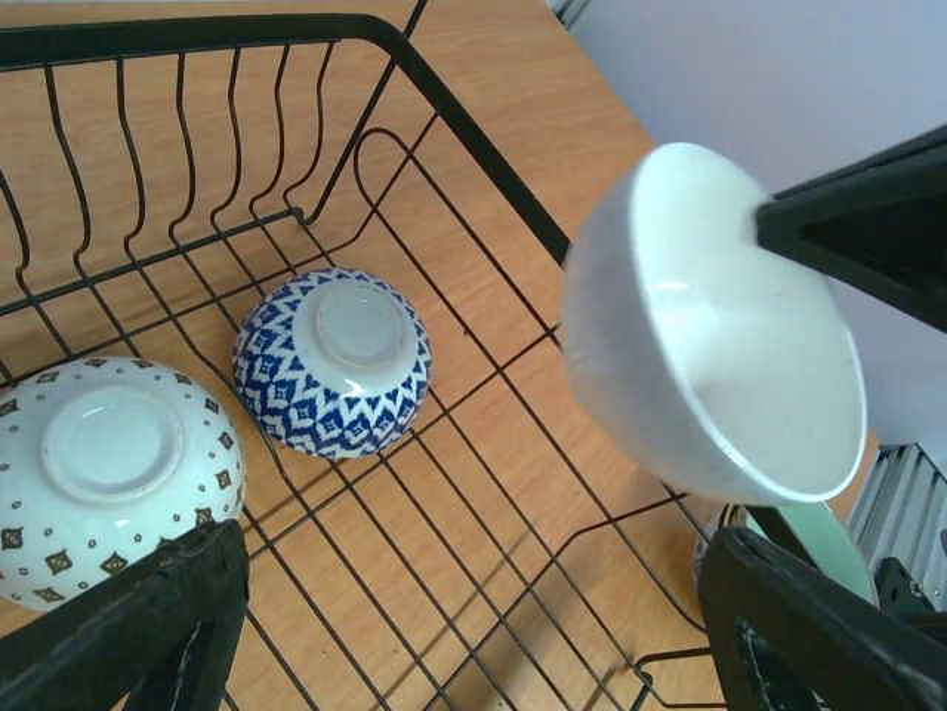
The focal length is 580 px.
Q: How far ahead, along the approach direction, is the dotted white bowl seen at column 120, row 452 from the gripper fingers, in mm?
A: roughly 115 mm
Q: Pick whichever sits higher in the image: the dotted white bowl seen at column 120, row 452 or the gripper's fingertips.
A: the dotted white bowl seen at column 120, row 452
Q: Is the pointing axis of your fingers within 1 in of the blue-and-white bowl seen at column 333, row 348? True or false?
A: false
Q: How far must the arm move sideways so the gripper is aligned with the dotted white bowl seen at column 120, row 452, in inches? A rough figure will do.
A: left by 6 in
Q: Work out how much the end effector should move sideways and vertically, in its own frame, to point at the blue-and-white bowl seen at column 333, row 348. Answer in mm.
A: left by 73 mm, then down by 56 mm
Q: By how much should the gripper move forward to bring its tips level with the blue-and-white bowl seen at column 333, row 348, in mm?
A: roughly 194 mm
